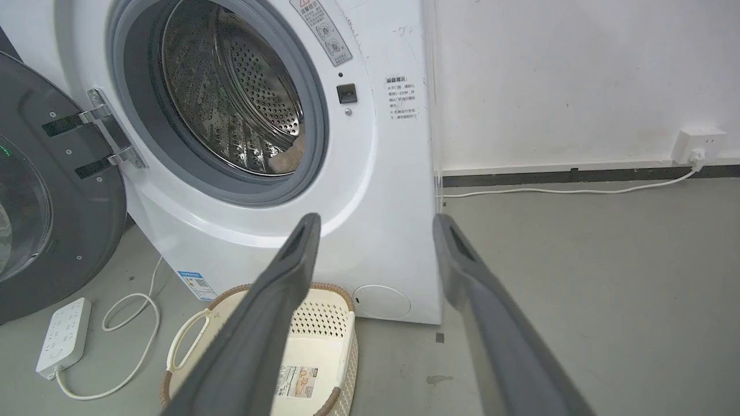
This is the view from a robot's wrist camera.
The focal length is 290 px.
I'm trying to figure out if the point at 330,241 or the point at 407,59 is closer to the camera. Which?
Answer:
The point at 407,59 sits closer.
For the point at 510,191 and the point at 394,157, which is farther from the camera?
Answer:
The point at 510,191, I'd say.
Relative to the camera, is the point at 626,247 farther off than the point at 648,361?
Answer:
yes
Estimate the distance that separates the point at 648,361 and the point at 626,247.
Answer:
roughly 28.7 centimetres
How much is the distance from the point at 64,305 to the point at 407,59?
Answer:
It's about 122.4 centimetres.
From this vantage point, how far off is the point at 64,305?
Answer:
Looks like 84.2 centimetres.
